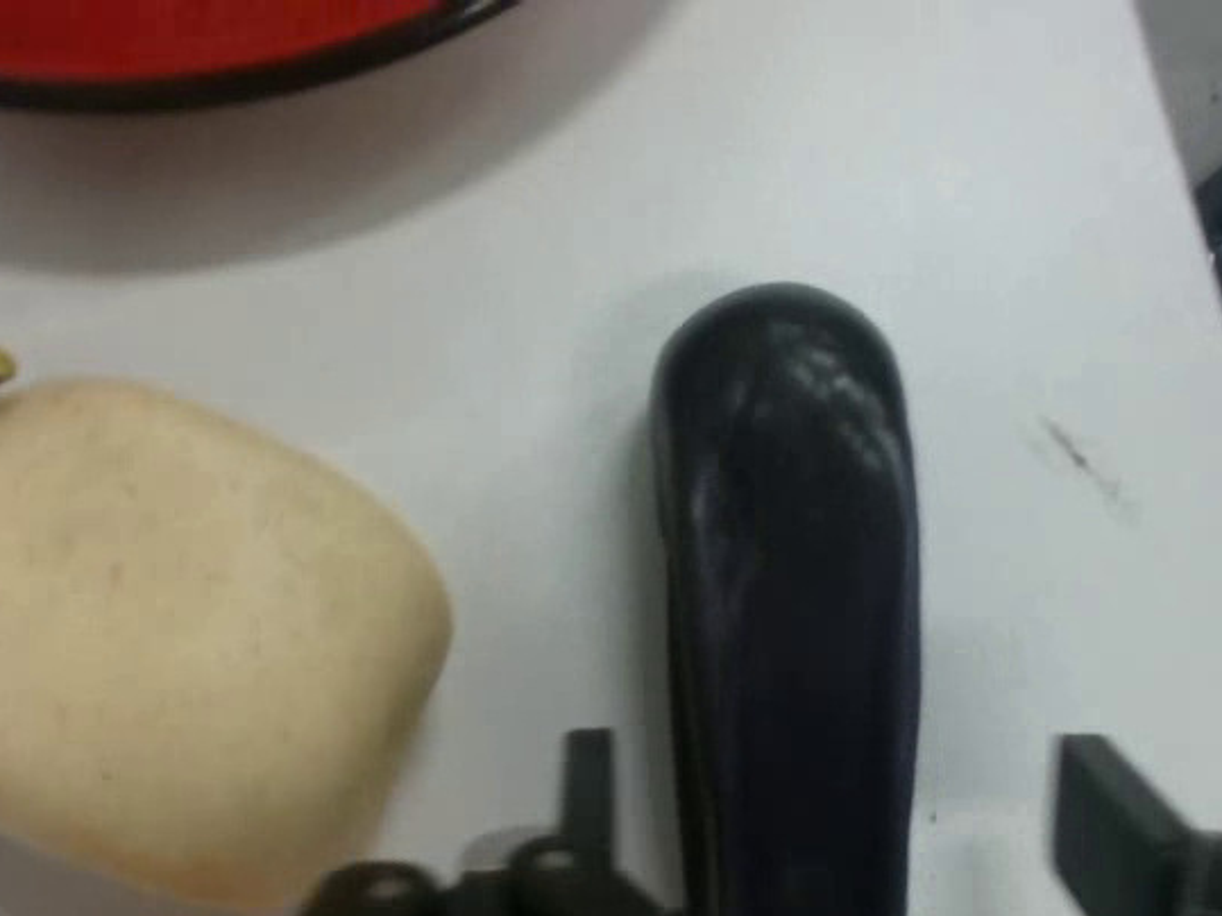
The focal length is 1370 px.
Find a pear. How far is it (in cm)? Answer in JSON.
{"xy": [146, 638], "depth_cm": 17.9}
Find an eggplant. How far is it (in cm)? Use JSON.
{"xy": [792, 658], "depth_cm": 21.1}
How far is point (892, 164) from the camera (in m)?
0.248
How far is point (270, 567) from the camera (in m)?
0.186
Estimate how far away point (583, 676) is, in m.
0.234
